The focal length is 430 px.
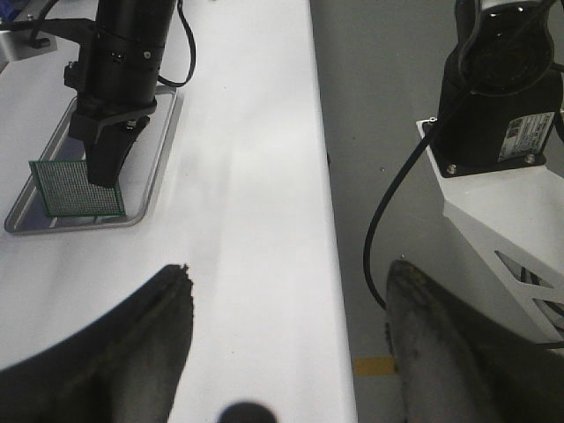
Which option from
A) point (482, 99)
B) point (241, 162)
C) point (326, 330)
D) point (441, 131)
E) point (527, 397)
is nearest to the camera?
point (527, 397)

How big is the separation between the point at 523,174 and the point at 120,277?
1.242 ft

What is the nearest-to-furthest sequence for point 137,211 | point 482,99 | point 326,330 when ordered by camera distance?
1. point 326,330
2. point 482,99
3. point 137,211

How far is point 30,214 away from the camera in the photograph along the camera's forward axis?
456 mm

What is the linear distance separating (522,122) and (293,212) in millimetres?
213

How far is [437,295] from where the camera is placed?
9.3 cm

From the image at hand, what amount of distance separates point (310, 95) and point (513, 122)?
0.240 m

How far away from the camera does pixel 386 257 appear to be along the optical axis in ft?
4.126

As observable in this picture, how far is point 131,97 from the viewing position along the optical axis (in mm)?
359

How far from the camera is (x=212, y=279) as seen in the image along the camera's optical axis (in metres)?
0.375

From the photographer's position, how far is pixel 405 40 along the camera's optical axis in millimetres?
1987

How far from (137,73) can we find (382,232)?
1077mm

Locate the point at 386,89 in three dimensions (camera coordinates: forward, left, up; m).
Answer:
(1.775, -0.425, 0.420)

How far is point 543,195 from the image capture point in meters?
0.393

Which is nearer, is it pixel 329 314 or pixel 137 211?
pixel 329 314

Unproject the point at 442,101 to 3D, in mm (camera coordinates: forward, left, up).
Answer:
(393, -145, 81)

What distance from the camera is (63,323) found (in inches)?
14.43

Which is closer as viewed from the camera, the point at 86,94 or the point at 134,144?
the point at 86,94

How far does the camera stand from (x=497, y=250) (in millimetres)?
412

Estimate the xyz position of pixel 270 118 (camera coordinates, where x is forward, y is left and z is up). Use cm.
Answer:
(51.7, 1.4, 8.8)

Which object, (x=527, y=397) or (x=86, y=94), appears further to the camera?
(x=86, y=94)

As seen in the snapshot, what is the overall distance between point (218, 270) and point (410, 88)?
1562 mm
